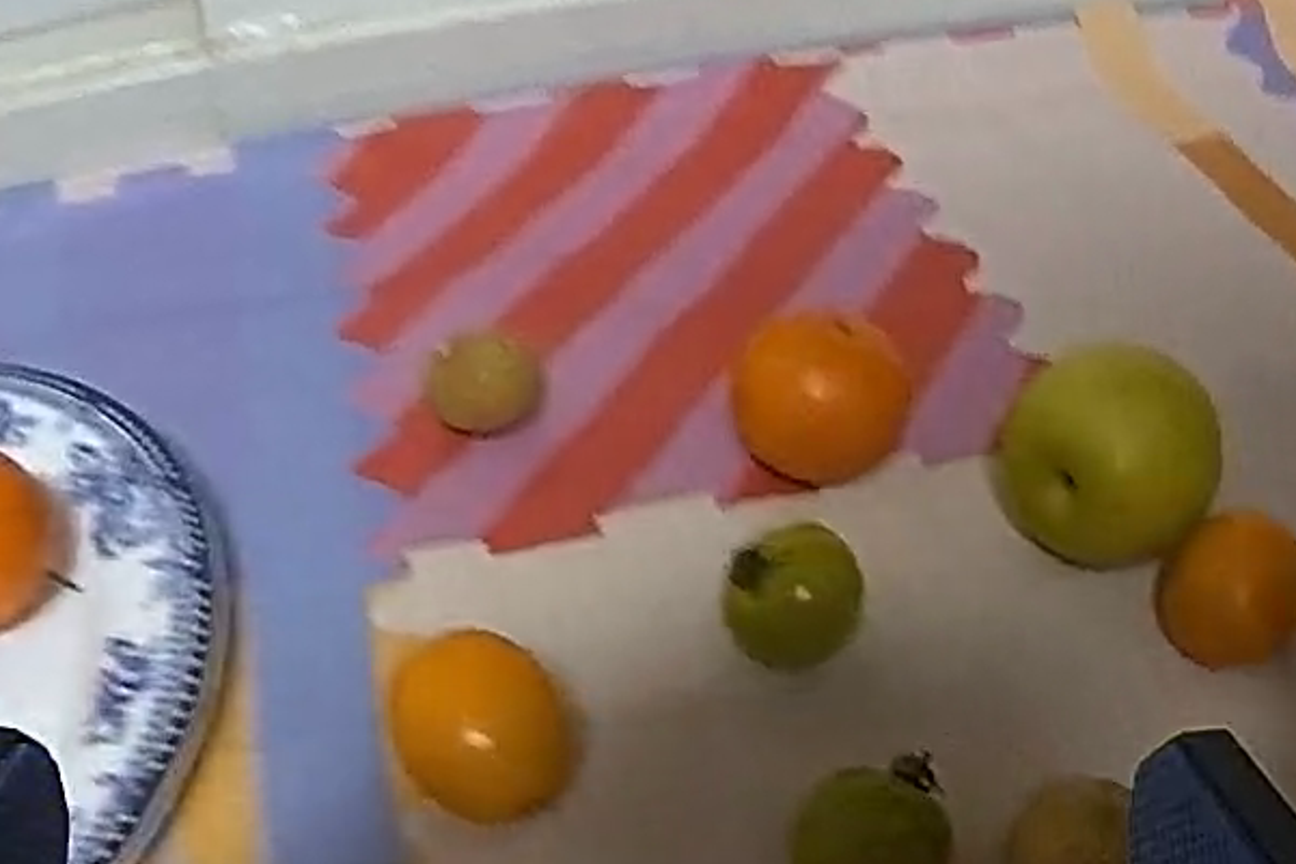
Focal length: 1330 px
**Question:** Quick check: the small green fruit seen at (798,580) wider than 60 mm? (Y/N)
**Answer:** N.

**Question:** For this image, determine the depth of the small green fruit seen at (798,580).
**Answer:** Around 257 mm.

